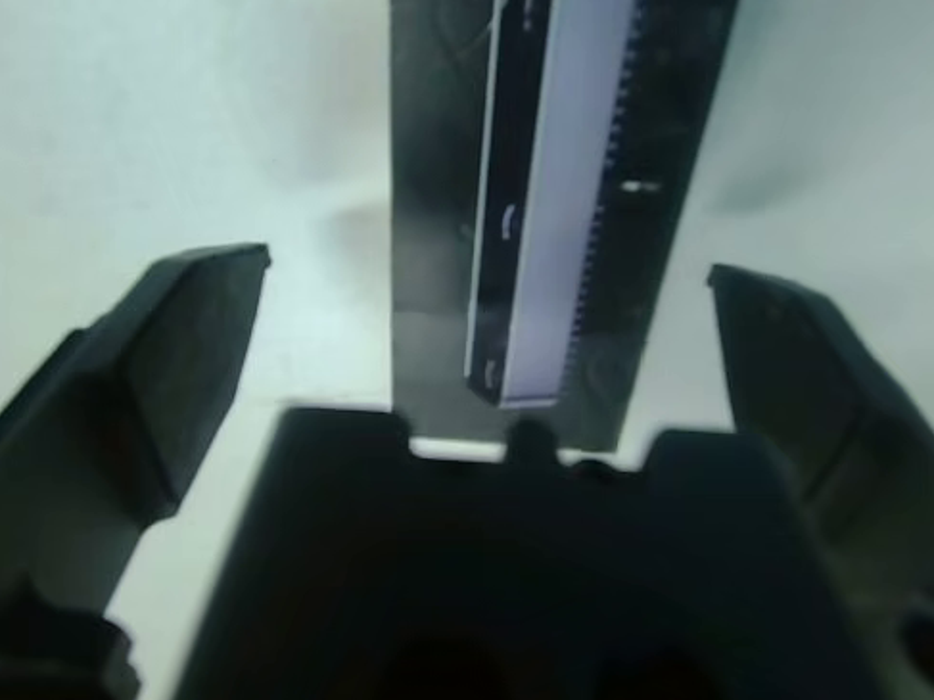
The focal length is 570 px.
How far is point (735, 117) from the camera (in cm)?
11.8
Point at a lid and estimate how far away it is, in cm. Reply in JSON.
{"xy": [568, 160], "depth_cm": 9.9}
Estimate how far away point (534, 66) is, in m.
0.091
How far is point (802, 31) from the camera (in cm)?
10.9
